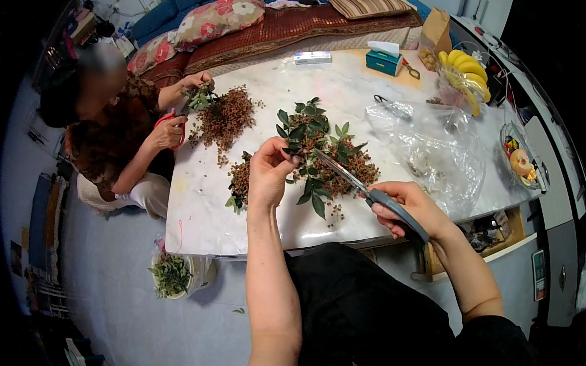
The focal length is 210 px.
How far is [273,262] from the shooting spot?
0.307 meters

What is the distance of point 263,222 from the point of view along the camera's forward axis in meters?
0.322

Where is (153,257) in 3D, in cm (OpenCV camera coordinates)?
(-62.8, 31.5, 70.7)

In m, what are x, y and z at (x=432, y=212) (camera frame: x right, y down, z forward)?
(0.184, 0.038, 0.222)

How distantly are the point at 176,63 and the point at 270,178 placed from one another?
1344 millimetres

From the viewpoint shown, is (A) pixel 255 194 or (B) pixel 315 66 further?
(B) pixel 315 66

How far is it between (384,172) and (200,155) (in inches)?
21.22

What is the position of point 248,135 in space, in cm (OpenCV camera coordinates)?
(-13.3, -14.4, 59.4)

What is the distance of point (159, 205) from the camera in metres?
0.612

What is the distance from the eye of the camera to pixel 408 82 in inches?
22.62

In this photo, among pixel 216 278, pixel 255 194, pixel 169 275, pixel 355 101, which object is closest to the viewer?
pixel 255 194

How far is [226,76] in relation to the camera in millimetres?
763

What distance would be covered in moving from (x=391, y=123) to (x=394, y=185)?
0.985 ft

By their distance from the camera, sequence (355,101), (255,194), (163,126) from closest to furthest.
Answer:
1. (255,194)
2. (163,126)
3. (355,101)

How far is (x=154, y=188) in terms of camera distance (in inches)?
23.49

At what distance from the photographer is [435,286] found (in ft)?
1.969

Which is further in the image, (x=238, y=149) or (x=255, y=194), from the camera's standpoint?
(x=238, y=149)

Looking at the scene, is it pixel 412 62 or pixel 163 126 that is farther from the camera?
pixel 412 62

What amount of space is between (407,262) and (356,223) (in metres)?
0.516

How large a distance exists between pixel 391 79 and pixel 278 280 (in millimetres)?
706

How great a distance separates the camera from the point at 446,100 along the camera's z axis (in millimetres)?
452

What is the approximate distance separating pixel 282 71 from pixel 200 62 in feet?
2.307

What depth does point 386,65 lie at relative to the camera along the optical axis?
0.572 meters
